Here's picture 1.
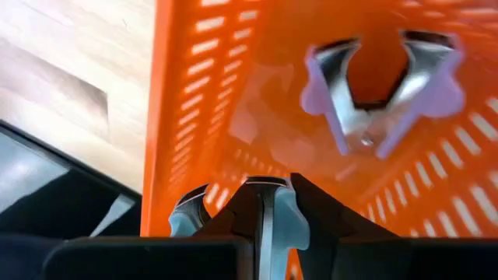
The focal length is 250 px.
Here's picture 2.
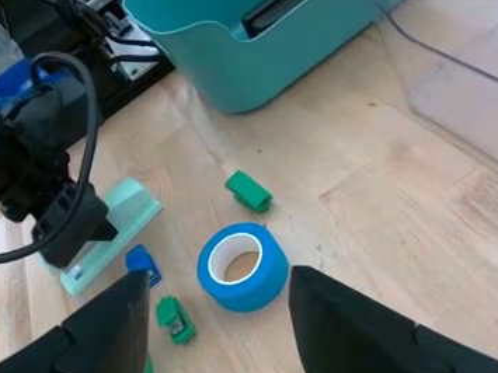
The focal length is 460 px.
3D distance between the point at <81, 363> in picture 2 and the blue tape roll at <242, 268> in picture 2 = 29.0 cm.
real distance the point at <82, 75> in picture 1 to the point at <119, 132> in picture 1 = 4.7 cm.
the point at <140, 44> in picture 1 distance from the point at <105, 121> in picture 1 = 8.2 cm.
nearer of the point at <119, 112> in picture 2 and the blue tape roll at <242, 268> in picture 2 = The blue tape roll at <242, 268> in picture 2.
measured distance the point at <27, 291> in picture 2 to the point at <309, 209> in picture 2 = 29.5 cm.
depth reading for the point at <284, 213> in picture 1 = 8.5 cm.
